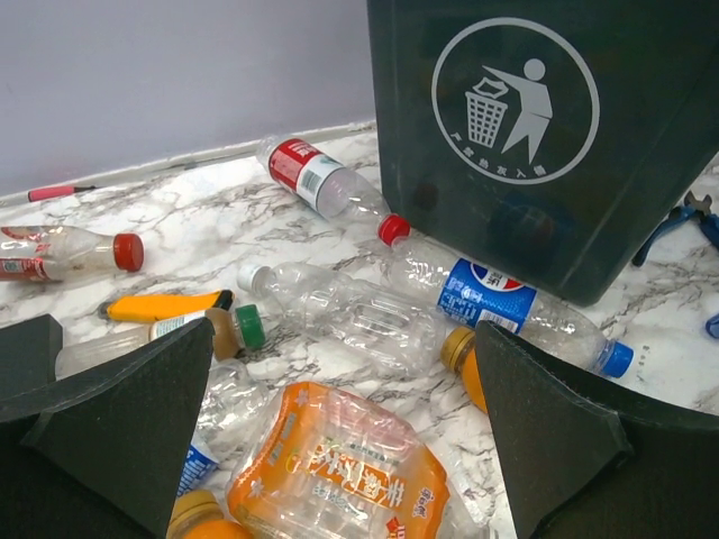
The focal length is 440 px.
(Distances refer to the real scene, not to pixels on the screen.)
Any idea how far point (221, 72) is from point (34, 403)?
59.1cm

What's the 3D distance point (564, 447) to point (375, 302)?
32.0cm

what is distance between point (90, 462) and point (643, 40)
31.8cm

